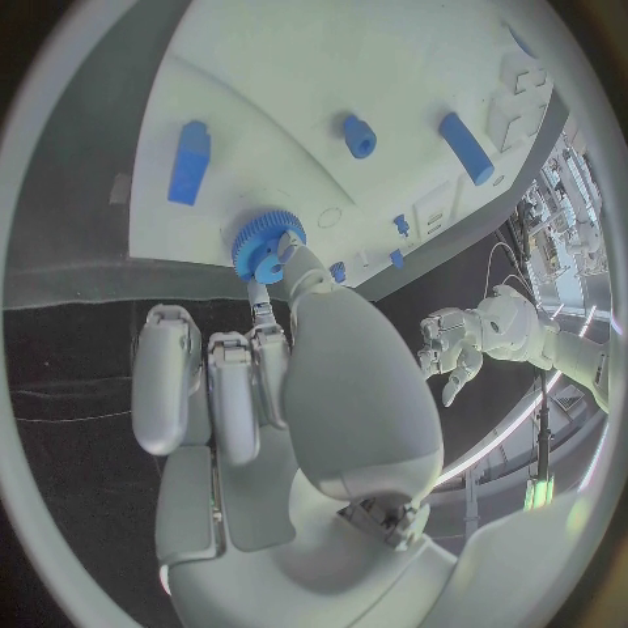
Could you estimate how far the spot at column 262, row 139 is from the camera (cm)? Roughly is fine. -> 7 cm
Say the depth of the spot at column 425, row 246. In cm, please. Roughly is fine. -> 32 cm
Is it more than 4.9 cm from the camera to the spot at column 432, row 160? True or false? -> true
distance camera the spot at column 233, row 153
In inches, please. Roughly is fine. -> 3 in
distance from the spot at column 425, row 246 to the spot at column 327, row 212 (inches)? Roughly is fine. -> 12 in
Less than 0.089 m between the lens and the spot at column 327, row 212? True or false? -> false
